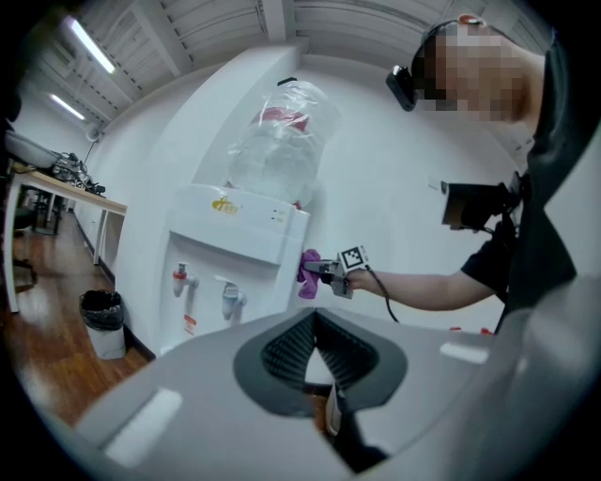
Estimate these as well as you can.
Estimate how far from the lens the cloth at pixel (x=308, y=275) is. Answer: approximately 44.7 cm
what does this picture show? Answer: A person in a dark top holds a gripper device with a purple cloth against the side of a white water dispenser.
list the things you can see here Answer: A water dispenser with a large clear bottle, a person with a handheld gripper, a purple cloth, a trash bin, a table with gear on it and ceiling lights.
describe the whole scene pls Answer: Fisheye view of a white-walled room with a wood-look floor, where a white water dispenser with a big plastic-wrapped bottle on top stands near the middle. On the right, someone wearing a head-mounted device holds a gripper with a marker tag, pressing a purple cloth to the dispenser's side. A table with equipment and a lined trash bin are on the left, and part of a grey and black gripper fills the bottom of the frame.
